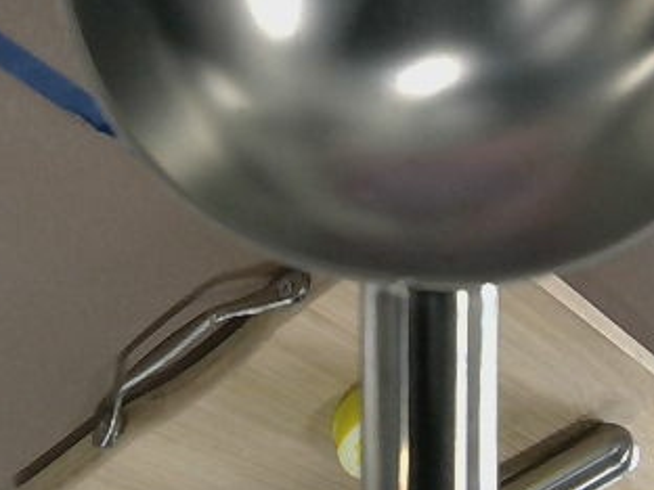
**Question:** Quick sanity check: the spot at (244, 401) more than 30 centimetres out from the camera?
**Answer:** yes

